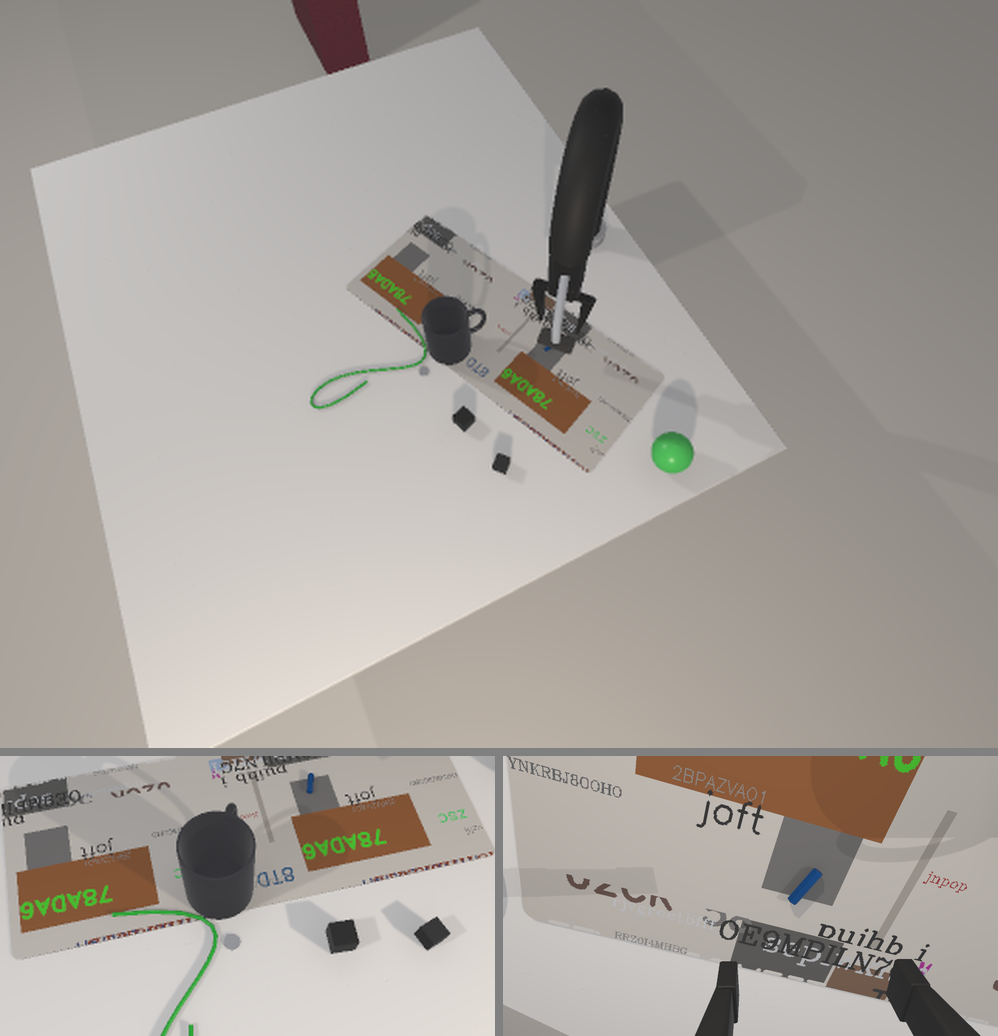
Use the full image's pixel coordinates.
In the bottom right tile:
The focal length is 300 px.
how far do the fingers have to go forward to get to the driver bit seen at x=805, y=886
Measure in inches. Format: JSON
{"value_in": 3.7}

